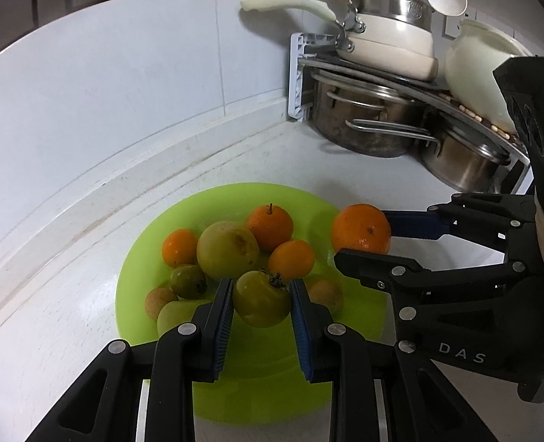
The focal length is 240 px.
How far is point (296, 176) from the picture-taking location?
296mm

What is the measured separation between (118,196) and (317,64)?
330mm

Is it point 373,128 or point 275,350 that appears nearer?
point 275,350

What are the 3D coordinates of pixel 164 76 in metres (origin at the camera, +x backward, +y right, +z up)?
(-0.221, -0.125, 0.172)

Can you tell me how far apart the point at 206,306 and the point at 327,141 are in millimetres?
339

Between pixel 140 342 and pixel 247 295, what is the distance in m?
0.106

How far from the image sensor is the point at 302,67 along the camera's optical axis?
1.061ft

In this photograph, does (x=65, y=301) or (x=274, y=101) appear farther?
(x=274, y=101)

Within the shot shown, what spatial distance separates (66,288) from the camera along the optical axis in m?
0.172

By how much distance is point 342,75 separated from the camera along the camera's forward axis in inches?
10.96

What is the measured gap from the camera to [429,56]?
220 millimetres

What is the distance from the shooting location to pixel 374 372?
0.201ft

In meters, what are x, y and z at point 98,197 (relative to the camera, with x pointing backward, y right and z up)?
(-0.221, -0.202, 0.028)

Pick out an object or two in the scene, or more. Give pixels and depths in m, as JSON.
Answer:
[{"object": "green plate", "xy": [264, 387], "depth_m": 0.126}, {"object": "green tomato", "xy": [261, 298], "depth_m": 0.102}, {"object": "yellow-green apple", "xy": [227, 250], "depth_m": 0.158}]

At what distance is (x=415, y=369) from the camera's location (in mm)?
52

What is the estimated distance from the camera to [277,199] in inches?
9.43

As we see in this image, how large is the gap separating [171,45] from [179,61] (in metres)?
0.025

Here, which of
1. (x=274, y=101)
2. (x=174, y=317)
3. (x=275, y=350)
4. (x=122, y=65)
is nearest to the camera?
(x=174, y=317)
